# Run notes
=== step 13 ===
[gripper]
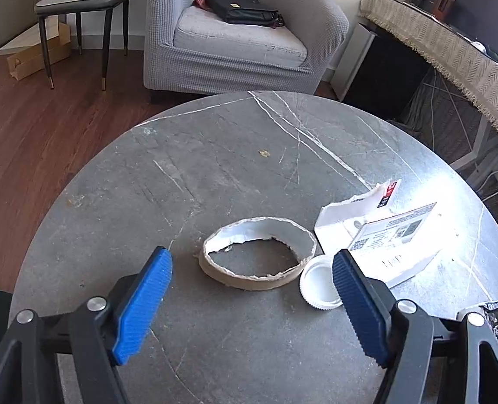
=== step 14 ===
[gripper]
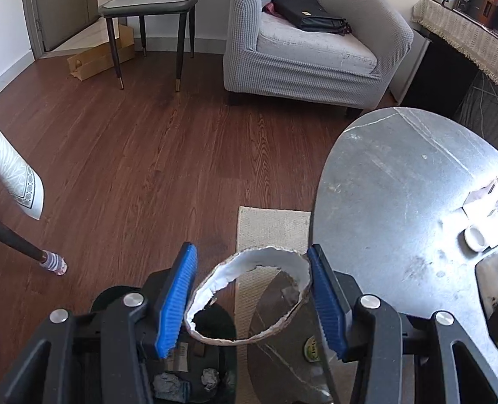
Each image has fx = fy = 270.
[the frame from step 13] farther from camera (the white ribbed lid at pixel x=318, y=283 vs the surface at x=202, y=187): the surface at x=202, y=187
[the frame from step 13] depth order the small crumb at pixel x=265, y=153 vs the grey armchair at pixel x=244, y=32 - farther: the grey armchair
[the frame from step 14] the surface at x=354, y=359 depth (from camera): 0.068 m
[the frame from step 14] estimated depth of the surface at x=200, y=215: 0.774 m
